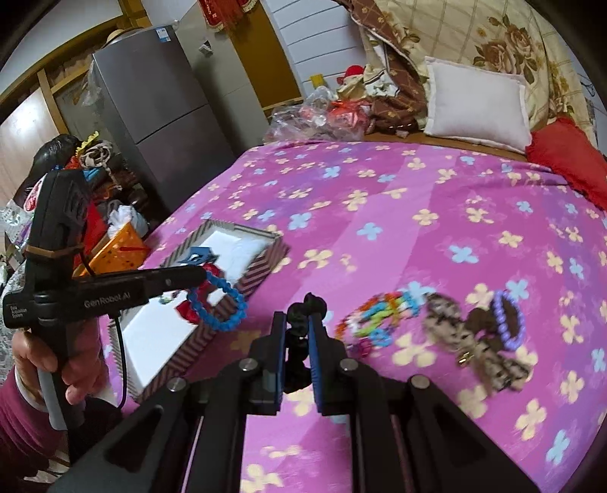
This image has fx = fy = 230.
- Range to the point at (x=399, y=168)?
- roughly 447 millimeters
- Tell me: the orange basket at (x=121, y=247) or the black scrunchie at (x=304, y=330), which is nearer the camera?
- the black scrunchie
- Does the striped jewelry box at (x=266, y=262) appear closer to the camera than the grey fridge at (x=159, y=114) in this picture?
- yes
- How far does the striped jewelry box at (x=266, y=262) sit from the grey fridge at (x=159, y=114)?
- roughly 1247 millimeters
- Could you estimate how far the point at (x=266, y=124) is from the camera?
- roughly 1400 millimeters
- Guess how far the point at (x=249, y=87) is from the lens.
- roughly 1199 millimeters
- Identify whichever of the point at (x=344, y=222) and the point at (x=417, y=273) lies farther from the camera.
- the point at (x=344, y=222)
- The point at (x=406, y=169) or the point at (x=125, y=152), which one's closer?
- the point at (x=406, y=169)
